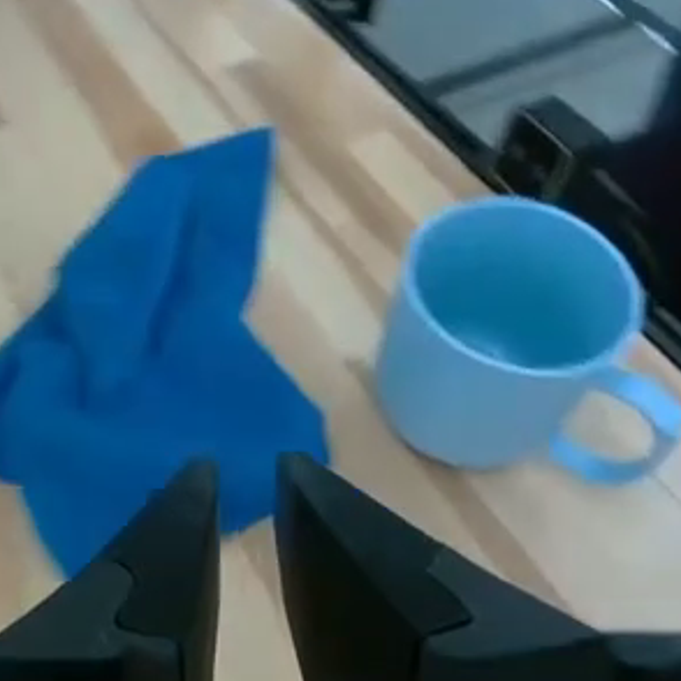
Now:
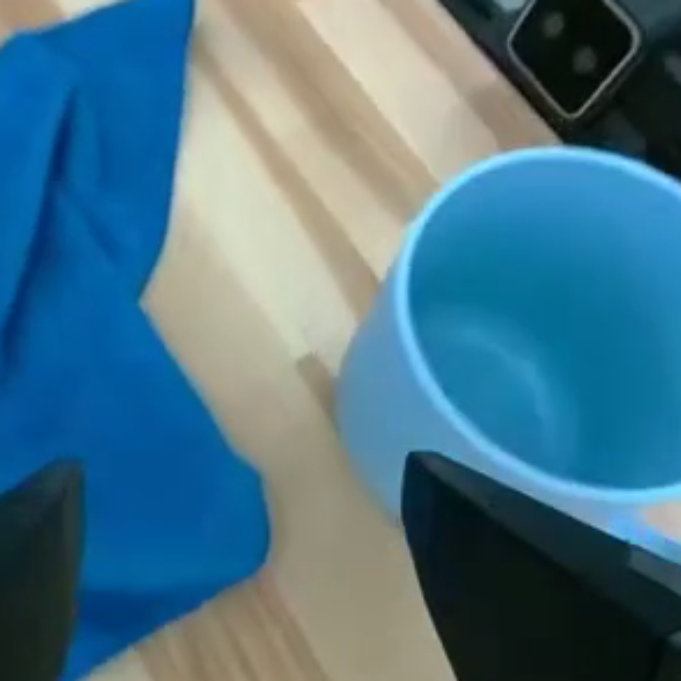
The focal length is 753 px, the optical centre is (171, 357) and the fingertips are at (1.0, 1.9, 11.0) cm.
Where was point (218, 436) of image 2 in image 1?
[296, 391]
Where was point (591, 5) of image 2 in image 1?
[539, 138]
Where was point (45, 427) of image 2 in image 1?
[180, 387]
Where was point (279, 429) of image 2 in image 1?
[334, 395]
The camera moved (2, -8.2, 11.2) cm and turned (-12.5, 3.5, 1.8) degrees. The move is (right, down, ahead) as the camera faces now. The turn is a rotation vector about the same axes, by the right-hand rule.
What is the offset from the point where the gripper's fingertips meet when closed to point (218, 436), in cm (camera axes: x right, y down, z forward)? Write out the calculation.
Same point in image 1: (296, 391)
Lens distortion: small
With the camera's turn undone = (296, 391) rotated by (12.5, -3.5, -1.8) degrees = (249, 222)
Parallax in y = 222 - 436 = -214 px
Pixels from centre = 222 - 357 = -135 px
Depth = (focal length × move down - pixels from centre × move ahead) / parallax = (753 × (-8.2) - (-135) × 11.2) / (-214) = (-6174.6 - (-1512)) / (-214) = -4662.6 / (-214) = 21.8 cm
Right of the camera = (x - centre x) × depth / focal length = (218 - 171) × 21.8 / 753 = 1.4 cm
Down from the camera = (y - centre y) × depth / focal length = (436 - 357) × 21.8 / 753 = 2.3 cm
From the fingertips = (right, down, depth) - fingertips = (1.4, 2.3, 21.8) - (1.0, 1.9, 11.0) = (0.4, 0.4, 10.8) cm
Would the fingertips close on that exact spot? no
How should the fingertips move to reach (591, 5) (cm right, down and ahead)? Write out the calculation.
Same point in image 1: (539, 138)
Lens distortion: small
With the camera's turn undone = (539, 138) rotated by (12.5, -3.5, -1.8) degrees = (505, -58)
Parallax in x = 505 - 591 = -86 px
Pixels from centre = 505 - 171 = 334 px
Depth = (focal length × move right - pixels from centre × move ahead) / parallax = (753 × 2 - 334 × 11.2) / (-86) = (1506 - 3740.8) / (-86) = -2234.8 / (-86) = 26.0 cm
Right of the camera ≈ 14.8 cm
Down from the camera ≈ -12.3 cm
From the fingertips = (right, down, depth) - fingertips = (14.8, -12.3, 26.0) - (1.0, 1.9, 11.0) = (13.8, -14.2, 15.0) cm
Would the fingertips close on that exact spot? no
